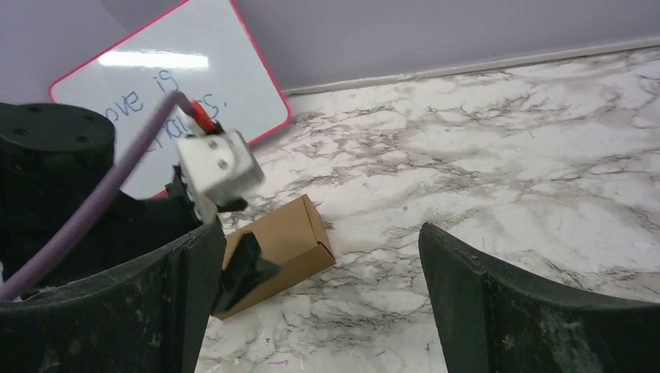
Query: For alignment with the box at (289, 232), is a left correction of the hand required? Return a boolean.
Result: true
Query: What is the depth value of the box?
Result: 0.440 m
